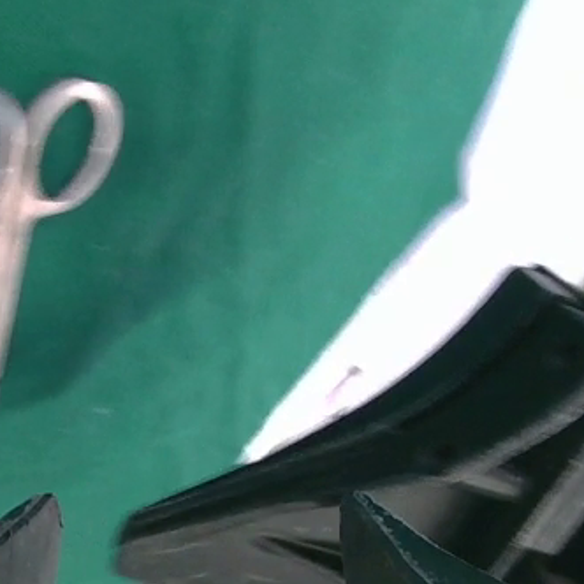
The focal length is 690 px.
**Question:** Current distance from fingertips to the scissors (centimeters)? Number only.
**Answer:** 7.2

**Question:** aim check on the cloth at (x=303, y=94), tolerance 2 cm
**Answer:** no

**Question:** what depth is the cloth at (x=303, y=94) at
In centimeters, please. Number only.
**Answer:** 21.6

